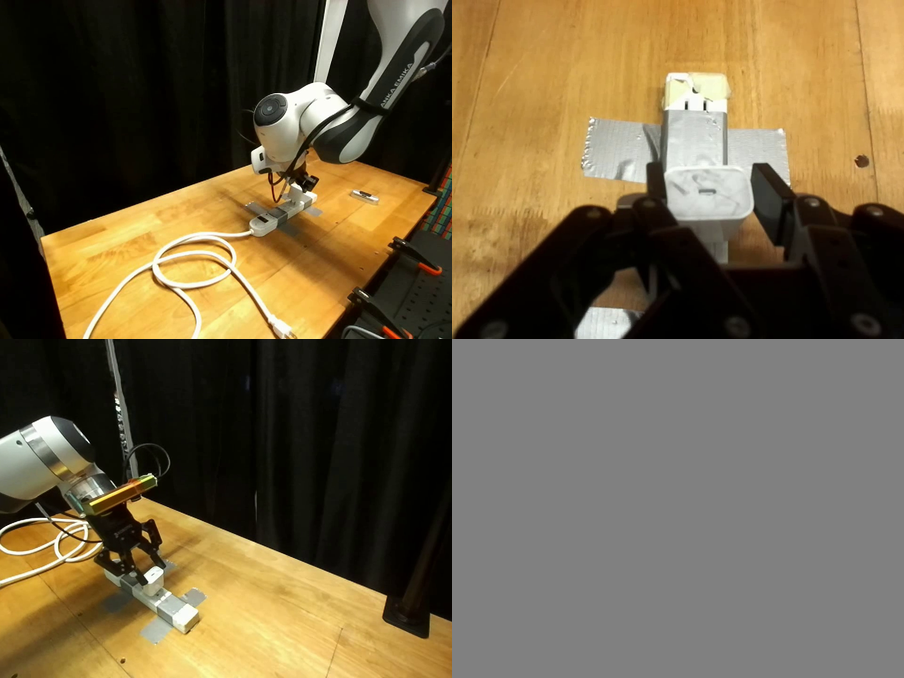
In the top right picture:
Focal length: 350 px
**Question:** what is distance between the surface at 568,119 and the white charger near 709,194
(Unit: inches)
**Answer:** It comes to 6.1 in.

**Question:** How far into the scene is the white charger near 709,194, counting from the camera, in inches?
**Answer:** Maybe 6.4 in.

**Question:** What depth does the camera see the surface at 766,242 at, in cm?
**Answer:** 24.3 cm from the camera.

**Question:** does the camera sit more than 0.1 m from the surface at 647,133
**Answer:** Yep

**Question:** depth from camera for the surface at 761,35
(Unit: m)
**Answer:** It's 0.292 m away.

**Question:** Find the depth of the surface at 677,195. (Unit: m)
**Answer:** The depth is 0.163 m.

